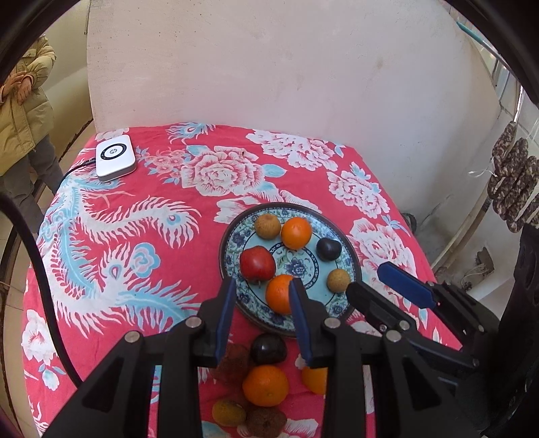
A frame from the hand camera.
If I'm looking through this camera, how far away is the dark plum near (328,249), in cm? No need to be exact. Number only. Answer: 20
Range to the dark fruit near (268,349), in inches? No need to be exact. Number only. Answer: 5
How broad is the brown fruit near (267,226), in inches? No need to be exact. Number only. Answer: 1
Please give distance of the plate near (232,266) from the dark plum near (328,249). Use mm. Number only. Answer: 98
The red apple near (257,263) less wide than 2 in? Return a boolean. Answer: True
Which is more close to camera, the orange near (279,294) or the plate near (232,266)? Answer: orange
